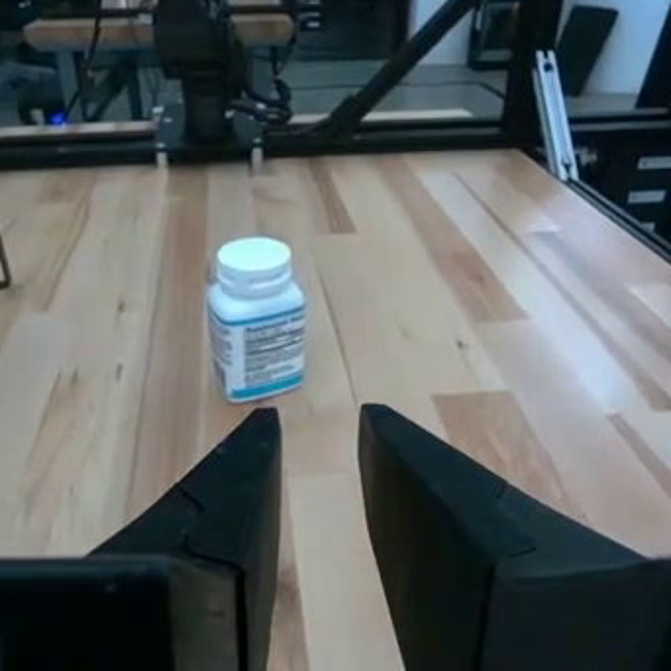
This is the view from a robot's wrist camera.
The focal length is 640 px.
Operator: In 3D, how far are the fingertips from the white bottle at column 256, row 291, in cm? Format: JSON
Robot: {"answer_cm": 22.3}
